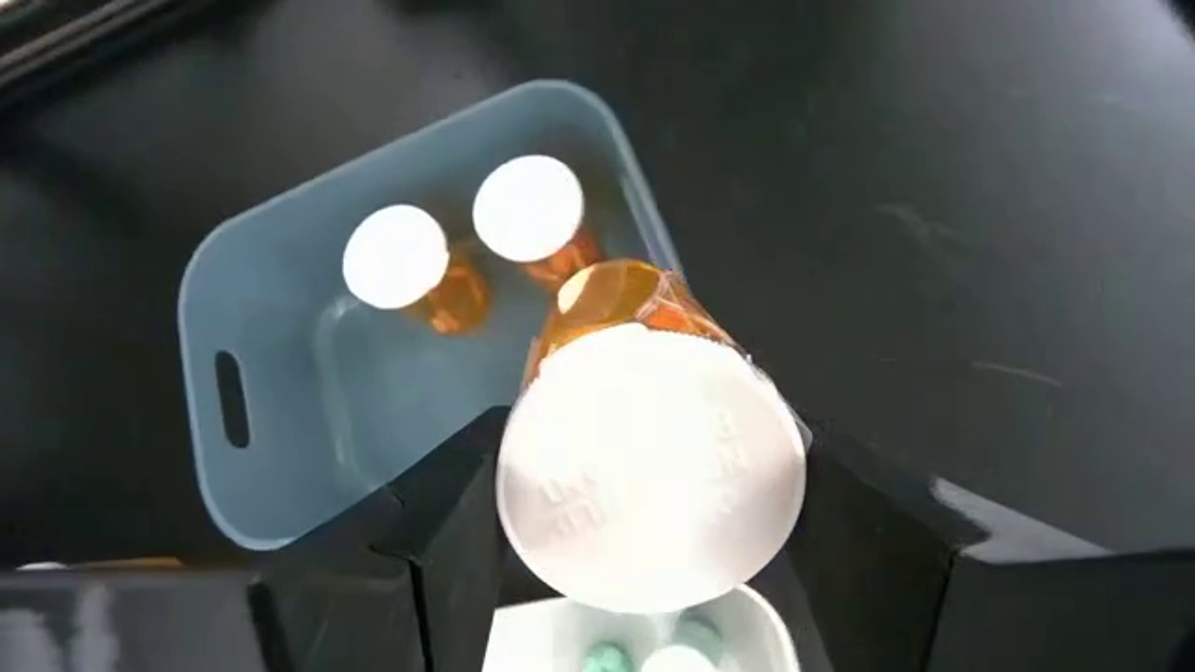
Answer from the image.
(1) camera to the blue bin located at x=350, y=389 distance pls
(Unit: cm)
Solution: 31.6 cm
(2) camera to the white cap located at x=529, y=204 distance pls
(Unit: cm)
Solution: 24.4 cm
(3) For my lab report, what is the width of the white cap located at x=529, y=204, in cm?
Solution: 4.5 cm
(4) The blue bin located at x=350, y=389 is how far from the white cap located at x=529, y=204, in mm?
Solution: 149 mm
